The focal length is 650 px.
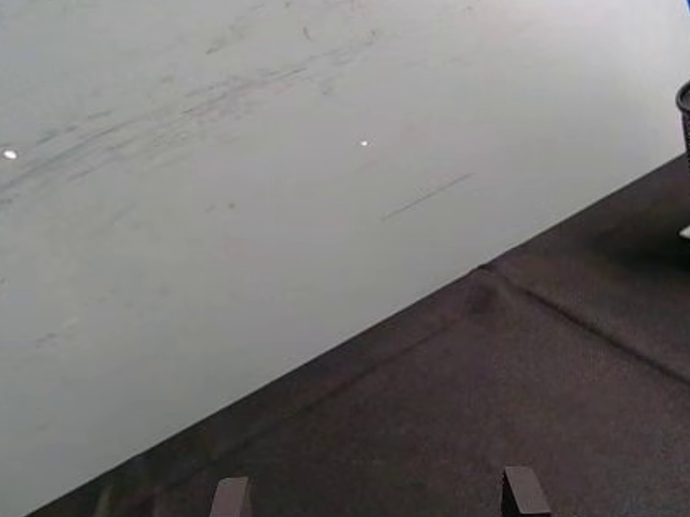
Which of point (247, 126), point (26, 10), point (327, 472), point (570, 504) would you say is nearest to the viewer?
point (570, 504)

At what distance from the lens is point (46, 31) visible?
22.53 inches

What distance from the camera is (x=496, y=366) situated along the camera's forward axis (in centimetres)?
36.5

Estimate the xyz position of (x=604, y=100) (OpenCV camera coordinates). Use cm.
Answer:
(31.2, -19.1, 76.4)

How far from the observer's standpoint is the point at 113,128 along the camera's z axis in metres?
0.615

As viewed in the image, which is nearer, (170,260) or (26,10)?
(26,10)

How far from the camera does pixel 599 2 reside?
718 mm

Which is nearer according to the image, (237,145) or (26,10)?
(26,10)

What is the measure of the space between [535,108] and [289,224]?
12.45 inches

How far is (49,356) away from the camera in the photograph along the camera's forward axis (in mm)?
671

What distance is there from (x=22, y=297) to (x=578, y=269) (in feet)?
1.728

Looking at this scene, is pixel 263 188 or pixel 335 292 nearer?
pixel 263 188

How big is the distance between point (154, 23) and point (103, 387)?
1.256ft

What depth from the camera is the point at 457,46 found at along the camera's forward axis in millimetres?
686

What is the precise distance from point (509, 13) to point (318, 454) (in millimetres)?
539

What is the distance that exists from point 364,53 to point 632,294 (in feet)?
1.311

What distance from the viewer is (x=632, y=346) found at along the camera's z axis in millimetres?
336

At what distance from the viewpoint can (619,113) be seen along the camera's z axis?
0.775 metres

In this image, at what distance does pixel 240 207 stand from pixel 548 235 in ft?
1.107

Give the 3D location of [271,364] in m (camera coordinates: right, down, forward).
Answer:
(-0.085, 0.122, 0.750)

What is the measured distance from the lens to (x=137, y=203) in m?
0.645

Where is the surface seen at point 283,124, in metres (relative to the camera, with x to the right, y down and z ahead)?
(-0.064, -0.138, 0.661)

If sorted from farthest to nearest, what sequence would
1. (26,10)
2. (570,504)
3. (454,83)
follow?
1. (454,83)
2. (26,10)
3. (570,504)
